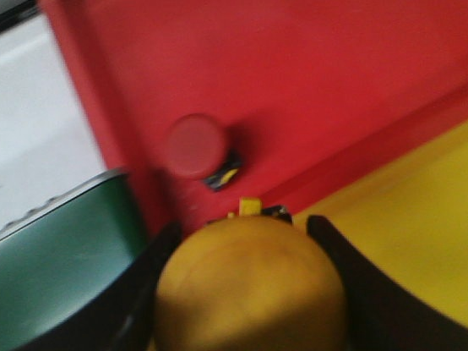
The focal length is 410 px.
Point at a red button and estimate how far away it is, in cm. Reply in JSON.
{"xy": [196, 147], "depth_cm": 23.4}
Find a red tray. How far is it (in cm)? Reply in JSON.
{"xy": [334, 57], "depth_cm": 32.0}
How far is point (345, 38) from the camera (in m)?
0.322
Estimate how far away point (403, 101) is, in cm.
30.8
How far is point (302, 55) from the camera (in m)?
0.322
